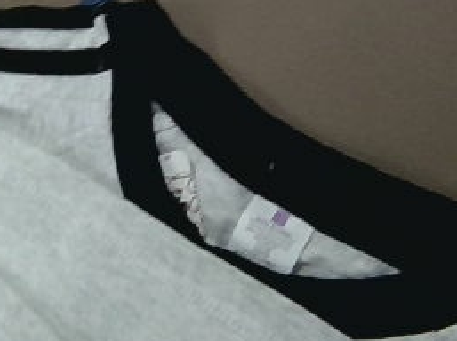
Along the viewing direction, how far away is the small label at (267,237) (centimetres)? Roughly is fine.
About 30 centimeters.
